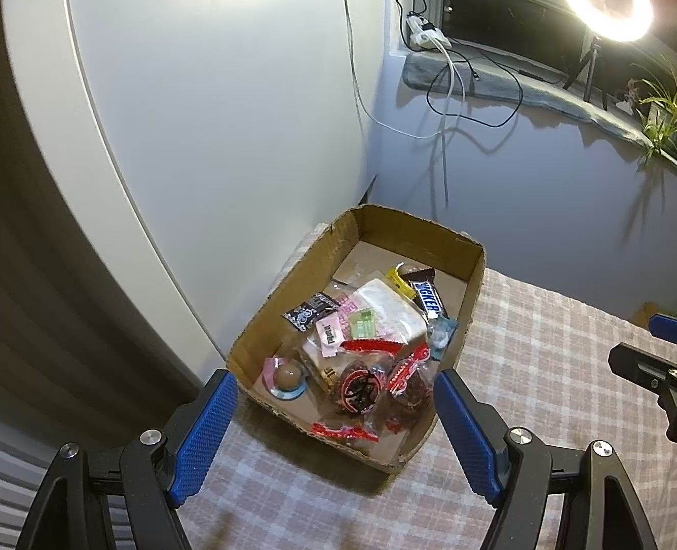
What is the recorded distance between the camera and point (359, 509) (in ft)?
0.672

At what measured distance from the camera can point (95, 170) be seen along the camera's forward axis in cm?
12.4

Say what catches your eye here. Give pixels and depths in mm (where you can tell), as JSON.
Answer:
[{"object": "pink checked cloth", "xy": [534, 358], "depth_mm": 294}, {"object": "shallow cardboard box", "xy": [473, 303], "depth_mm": 284}, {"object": "white cabinet", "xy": [220, 131], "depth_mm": 219}, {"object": "plant", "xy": [670, 100]}, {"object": "pink wrapper", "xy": [285, 374], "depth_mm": 273}, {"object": "grey wall", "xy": [544, 181], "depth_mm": 597}]

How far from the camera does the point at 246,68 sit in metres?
0.215

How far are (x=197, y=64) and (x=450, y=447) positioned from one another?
37.2 centimetres

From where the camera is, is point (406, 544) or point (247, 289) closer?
point (406, 544)

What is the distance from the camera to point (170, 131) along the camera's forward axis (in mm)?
171

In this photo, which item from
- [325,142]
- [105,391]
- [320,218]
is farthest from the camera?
[320,218]

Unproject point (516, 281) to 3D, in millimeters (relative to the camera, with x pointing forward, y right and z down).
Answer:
(370, 237, 6)

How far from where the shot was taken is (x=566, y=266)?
71.0 cm

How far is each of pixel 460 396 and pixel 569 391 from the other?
298mm

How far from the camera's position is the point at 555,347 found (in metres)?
0.301

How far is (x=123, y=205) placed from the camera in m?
0.152

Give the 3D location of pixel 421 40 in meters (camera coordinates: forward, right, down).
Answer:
(0.566, 0.196, -0.556)

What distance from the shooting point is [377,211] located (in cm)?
37.3

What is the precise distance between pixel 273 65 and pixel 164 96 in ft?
0.448

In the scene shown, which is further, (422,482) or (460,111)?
(460,111)

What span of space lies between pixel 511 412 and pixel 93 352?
0.443 meters
